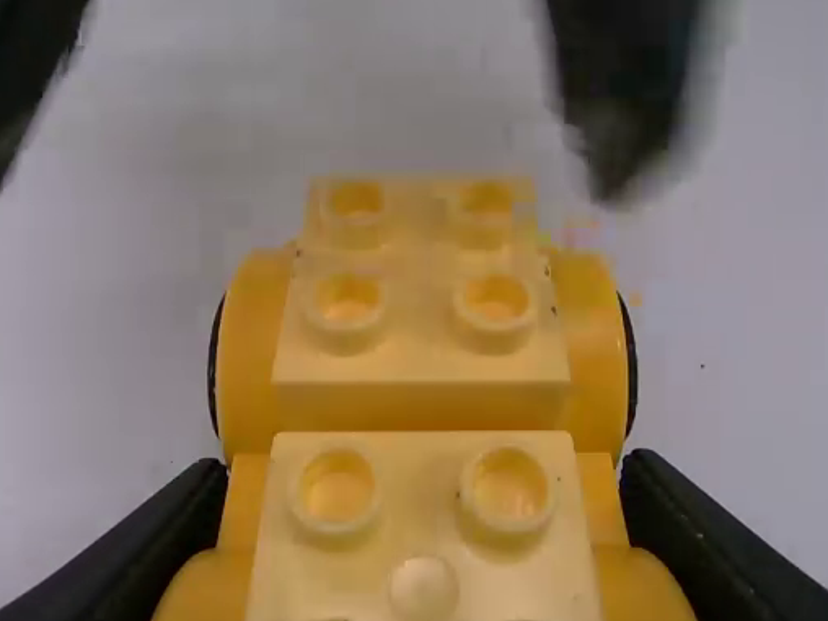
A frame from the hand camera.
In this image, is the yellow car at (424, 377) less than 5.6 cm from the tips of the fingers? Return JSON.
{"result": true}
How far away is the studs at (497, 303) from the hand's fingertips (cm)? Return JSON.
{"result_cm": 3.5}
